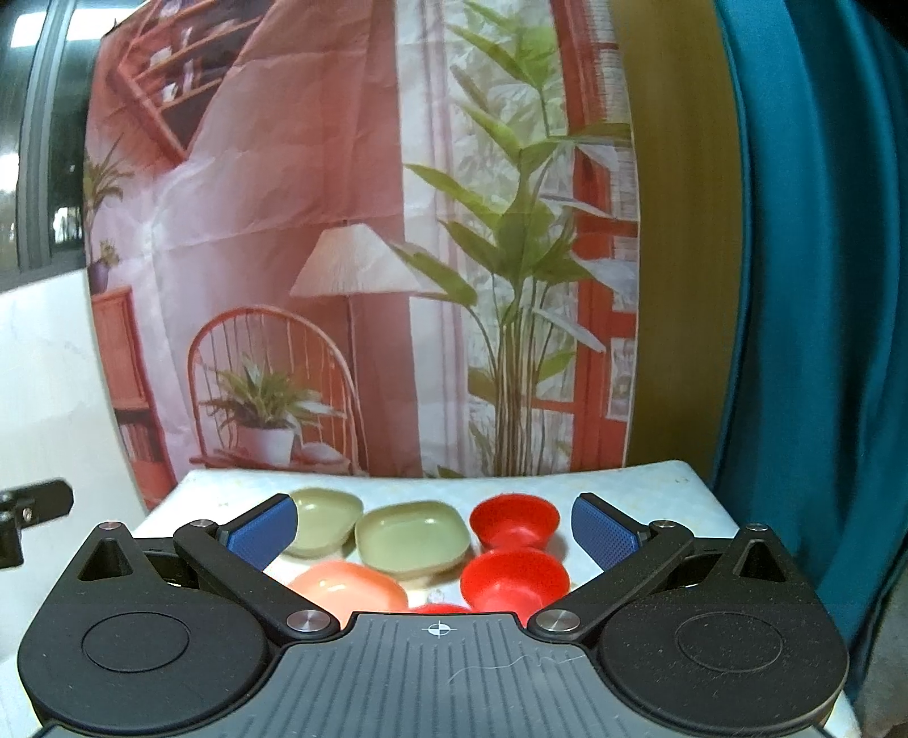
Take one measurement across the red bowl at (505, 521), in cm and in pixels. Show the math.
True span ≈ 11.8 cm
Edge pixels: (469, 521), (559, 521)
Span in the image = 559 − 469 = 90 px
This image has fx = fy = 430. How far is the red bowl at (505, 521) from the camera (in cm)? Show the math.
Distance from the camera = focal length × true span / span in the image = 430 × 11.8 / 90 = 56.4 cm
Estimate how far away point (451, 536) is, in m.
0.562
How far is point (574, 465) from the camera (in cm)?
75.7
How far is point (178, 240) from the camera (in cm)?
73.3
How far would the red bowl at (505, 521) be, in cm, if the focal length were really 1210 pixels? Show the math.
Distance from the camera = focal length × true span / span in the image = 1210 × 11.8 / 90 = 158.6 cm
